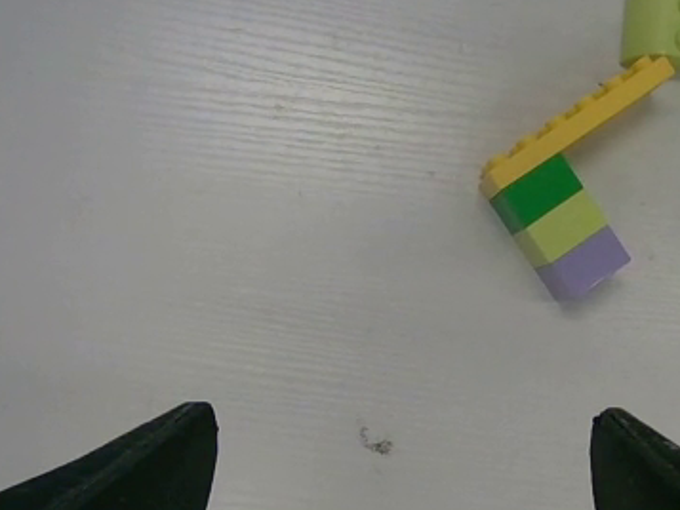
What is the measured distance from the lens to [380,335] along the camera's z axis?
343 mm

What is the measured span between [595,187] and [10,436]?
0.292 metres

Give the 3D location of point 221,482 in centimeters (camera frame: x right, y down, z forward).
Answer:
(-5.4, 10.4, 34.0)

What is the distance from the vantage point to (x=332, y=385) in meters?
0.342

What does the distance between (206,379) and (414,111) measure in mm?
156

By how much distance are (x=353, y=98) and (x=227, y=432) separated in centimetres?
16.4

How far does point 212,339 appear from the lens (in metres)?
0.346

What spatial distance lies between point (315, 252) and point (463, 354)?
83mm

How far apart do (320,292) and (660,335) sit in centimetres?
16.2

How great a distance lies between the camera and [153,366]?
1.134ft

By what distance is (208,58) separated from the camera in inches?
14.07

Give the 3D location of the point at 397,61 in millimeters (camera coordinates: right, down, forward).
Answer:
(27, -89, 355)

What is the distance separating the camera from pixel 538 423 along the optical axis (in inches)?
13.27

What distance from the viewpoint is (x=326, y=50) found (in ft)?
1.168

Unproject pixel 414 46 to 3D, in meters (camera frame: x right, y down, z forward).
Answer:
(0.035, -0.096, 0.355)

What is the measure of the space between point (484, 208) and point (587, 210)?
0.165 feet

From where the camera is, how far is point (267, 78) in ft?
1.167

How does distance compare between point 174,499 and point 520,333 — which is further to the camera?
point 520,333

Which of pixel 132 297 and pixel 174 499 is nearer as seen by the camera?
pixel 174 499

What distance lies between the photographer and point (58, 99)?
0.358 meters

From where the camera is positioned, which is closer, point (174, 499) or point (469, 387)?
point (174, 499)
